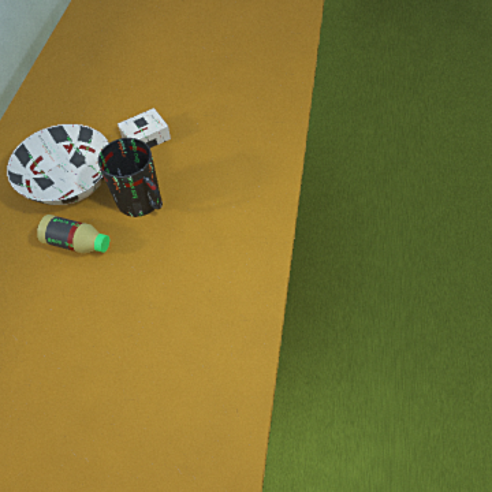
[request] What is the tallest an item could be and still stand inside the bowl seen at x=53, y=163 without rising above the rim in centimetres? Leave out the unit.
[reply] 5.9
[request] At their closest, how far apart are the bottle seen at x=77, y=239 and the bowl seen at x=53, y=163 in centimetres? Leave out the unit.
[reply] 1.9
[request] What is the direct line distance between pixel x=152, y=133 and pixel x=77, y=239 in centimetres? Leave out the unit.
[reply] 27.6
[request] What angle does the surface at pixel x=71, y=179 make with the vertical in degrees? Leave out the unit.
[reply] 90
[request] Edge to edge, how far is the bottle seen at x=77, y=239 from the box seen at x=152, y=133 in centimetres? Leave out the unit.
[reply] 19.7
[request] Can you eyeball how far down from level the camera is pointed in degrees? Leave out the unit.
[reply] 57
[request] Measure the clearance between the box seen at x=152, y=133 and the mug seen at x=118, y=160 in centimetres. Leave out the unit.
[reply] 7.0
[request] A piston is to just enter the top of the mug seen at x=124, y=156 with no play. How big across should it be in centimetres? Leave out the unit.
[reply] 8.5
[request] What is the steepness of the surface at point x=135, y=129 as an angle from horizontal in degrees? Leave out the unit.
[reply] 0
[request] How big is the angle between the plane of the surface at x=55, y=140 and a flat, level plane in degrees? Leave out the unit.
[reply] 59
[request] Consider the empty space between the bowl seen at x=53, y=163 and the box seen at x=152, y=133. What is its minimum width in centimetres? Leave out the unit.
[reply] 4.7
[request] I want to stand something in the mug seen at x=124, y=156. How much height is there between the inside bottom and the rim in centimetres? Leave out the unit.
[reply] 11.4
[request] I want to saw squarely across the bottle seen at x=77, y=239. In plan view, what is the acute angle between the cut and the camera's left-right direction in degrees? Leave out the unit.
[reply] 71
